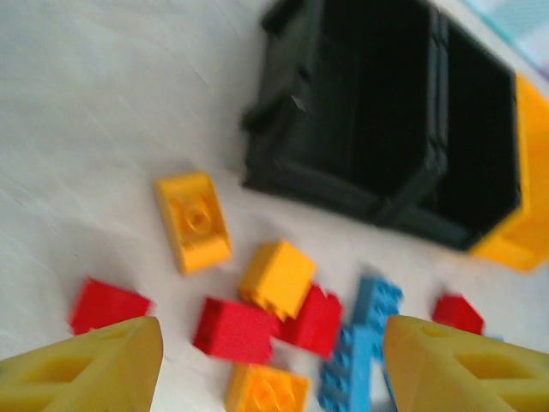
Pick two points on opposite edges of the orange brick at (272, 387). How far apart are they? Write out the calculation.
Actual size ≈ 5.4 cm
Endpoints: (227, 387), (310, 387)
Size in the image = 310 - 227 = 83 px
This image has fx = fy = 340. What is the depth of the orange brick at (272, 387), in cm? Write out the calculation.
Distance = focal length * actual size / size in the image = 340 * 5.4 / 83 = 22.1 cm
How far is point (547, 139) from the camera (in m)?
0.399
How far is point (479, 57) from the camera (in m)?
0.304
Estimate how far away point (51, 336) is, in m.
0.175
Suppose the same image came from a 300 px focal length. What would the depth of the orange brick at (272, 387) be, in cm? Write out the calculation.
Distance = focal length * actual size / size in the image = 300 * 5.4 / 83 = 19.5 cm
